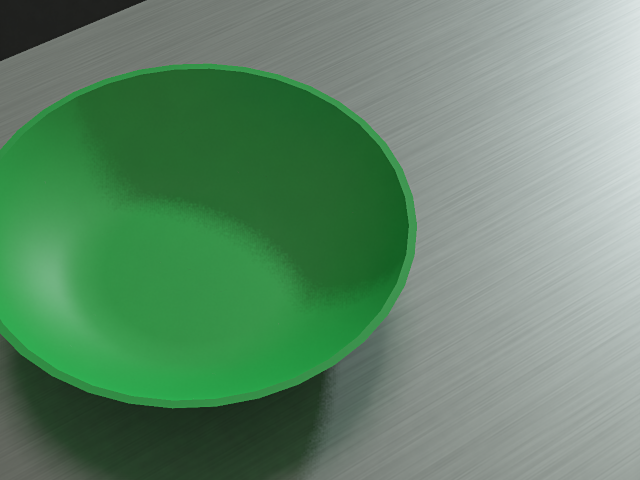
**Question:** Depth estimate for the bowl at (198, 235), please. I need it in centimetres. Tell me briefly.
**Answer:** I'd estimate 52.8 cm.

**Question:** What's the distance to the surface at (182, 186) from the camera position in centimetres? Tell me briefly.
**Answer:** About 54.4 cm.

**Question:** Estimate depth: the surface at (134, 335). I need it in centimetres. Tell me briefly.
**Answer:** 49.7 cm from the camera.

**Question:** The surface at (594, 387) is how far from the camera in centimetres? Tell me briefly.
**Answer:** 49.2 cm, roughly.

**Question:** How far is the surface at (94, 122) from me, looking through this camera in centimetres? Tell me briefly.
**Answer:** Approximately 53.9 cm.

